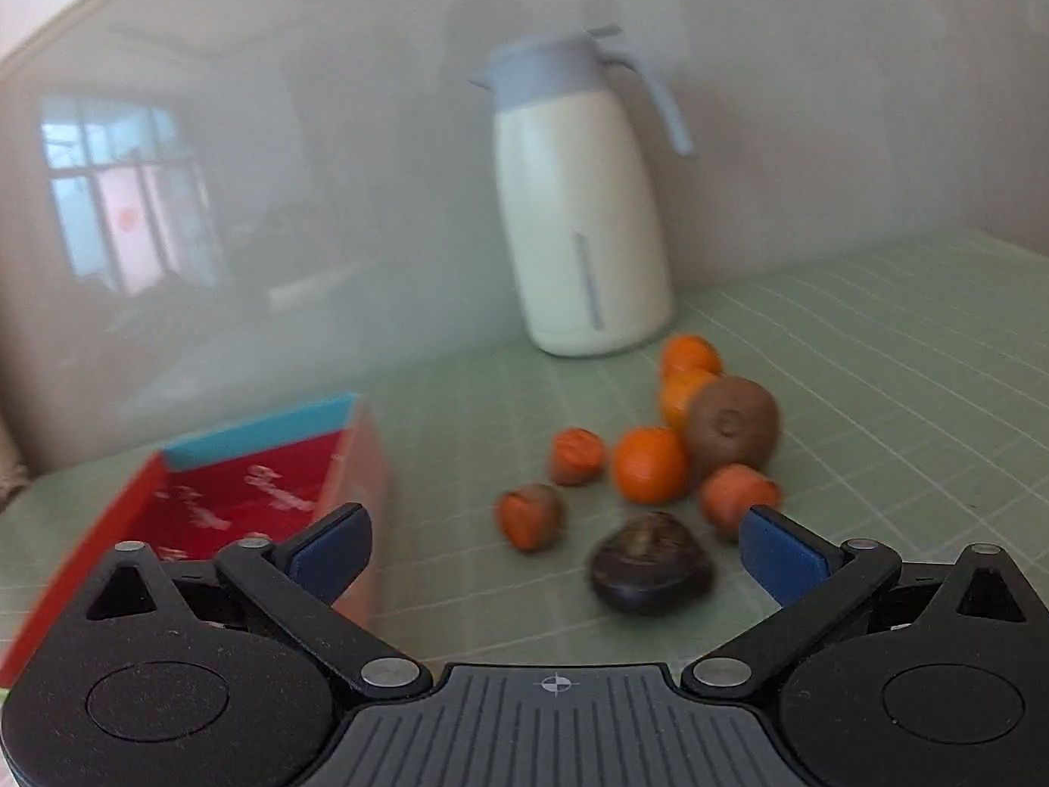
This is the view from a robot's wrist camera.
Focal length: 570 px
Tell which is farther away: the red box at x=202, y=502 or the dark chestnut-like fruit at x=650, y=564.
the red box
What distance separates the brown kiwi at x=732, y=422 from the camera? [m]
0.238 meters
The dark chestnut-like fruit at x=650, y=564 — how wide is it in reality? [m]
0.044 meters
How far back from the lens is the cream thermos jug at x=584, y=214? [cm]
42.0 centimeters
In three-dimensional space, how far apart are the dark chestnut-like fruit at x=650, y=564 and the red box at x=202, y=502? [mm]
322 millimeters
